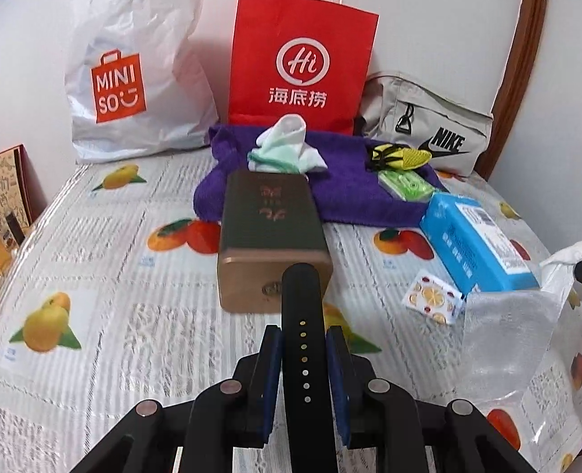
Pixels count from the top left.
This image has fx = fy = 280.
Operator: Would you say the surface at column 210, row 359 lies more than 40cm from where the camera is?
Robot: nope
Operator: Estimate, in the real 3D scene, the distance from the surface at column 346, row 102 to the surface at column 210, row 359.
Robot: 44.2cm
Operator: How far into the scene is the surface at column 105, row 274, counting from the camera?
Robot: 21.5cm
